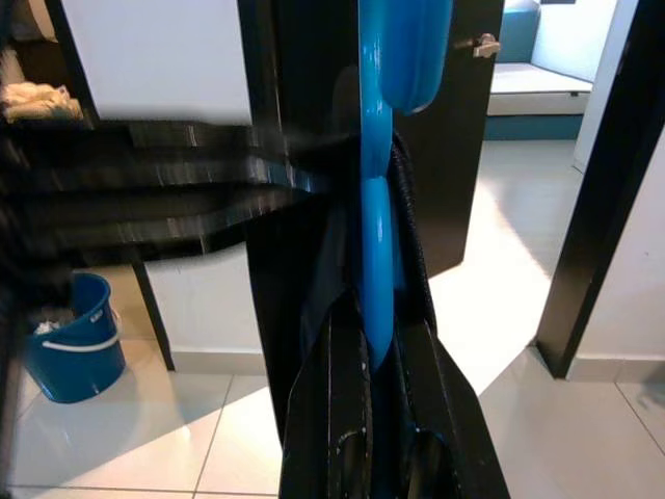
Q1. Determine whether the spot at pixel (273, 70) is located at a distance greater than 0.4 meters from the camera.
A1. yes

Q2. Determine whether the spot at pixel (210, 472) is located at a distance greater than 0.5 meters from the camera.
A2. yes

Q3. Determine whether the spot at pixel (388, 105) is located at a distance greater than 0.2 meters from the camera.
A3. no

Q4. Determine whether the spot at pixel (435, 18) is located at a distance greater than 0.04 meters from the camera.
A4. yes

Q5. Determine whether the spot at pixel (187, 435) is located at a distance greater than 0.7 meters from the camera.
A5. yes

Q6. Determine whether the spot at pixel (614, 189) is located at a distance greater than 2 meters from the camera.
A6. no

